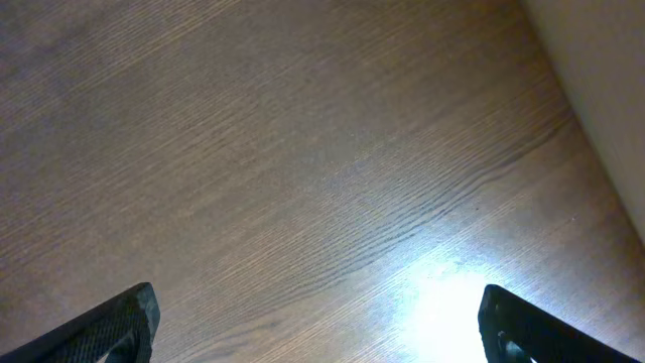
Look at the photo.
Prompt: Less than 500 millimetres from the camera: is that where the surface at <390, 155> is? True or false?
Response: True

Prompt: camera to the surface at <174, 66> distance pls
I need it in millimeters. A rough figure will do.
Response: 293

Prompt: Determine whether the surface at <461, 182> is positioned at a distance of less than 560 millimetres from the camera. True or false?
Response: True

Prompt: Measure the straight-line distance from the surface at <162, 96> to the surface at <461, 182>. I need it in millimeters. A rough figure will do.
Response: 296

